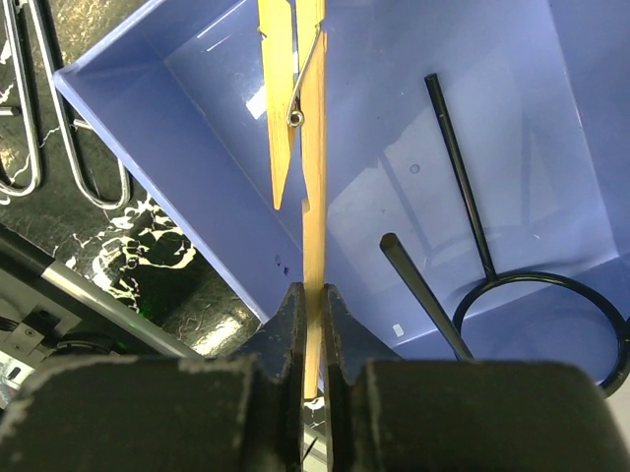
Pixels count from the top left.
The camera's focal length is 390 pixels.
Prompt: How far does the arm still need to advance before the fingertips are even with the blue plastic bin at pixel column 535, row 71 in metres?
Response: Roughly 0.092 meters ahead of the tips.

Prompt: does the thin black rod at pixel column 431, row 81 fall within 0.05 meters of gripper tips
Reply YES or NO.
Response: NO.

Prompt: Tell me whether the blue plastic bin is left or right of the end effector.
Response: Right for the blue plastic bin.

